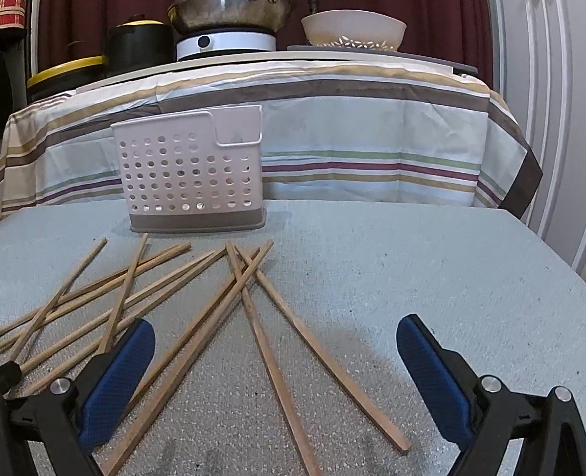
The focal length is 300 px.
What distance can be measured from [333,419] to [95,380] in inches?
5.05

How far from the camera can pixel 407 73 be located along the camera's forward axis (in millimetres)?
436

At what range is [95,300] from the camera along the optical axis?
0.23 m

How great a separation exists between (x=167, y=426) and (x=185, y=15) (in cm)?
74.4

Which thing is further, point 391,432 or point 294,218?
point 294,218

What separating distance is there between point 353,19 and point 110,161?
1.890ft

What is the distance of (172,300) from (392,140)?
43.7 centimetres

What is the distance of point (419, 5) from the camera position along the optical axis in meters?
0.74

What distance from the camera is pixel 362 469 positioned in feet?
0.38

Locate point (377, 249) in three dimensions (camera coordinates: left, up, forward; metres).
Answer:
(-0.091, -0.012, 0.314)

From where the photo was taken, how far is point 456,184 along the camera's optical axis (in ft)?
1.57

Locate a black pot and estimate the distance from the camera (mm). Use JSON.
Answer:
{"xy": [138, 43], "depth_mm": 578}

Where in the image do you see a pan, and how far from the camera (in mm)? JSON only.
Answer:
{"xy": [231, 9], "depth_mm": 493}

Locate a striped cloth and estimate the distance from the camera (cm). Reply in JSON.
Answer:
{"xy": [346, 143], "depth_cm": 49.7}

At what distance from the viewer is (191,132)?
30.3cm

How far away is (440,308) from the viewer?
0.736ft

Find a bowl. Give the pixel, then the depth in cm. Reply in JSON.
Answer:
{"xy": [353, 28], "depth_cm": 47.1}

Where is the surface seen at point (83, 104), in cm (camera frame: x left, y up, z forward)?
(45.3, 29.5, 48.8)

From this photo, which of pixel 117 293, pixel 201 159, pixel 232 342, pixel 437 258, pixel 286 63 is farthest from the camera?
pixel 286 63

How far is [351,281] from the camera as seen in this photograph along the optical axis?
264 mm

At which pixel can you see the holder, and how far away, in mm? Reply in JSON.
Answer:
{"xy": [189, 173], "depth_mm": 326}

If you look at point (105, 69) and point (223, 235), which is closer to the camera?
point (223, 235)
